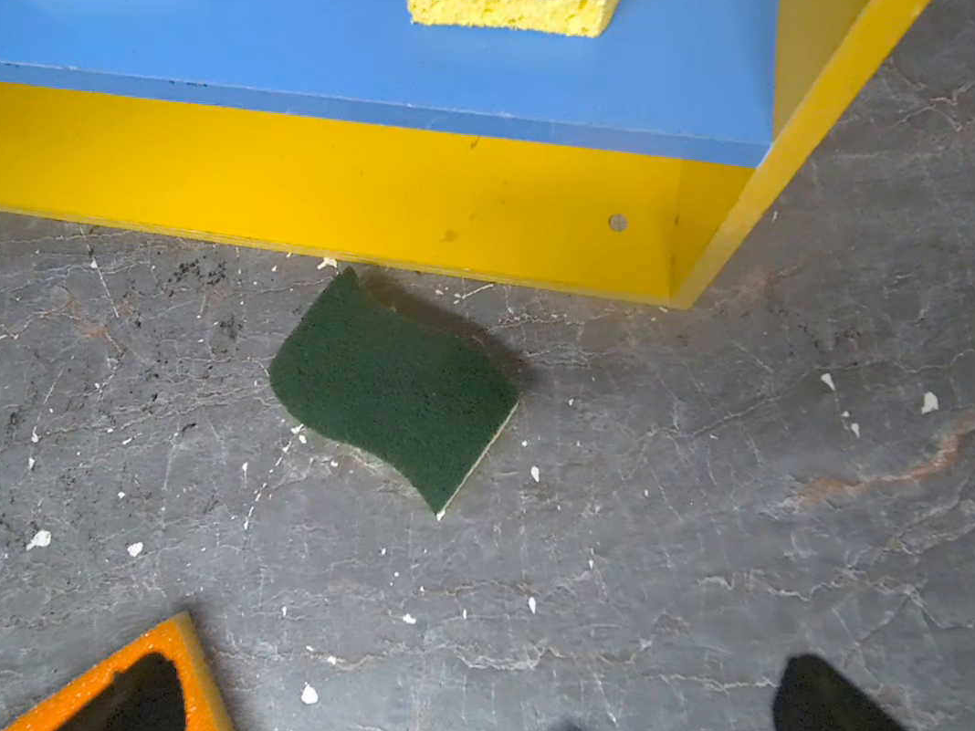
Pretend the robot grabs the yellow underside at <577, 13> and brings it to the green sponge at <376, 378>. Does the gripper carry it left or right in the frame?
left
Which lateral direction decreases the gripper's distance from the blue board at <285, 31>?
left
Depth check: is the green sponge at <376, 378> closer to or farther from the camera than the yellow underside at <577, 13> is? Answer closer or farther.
farther
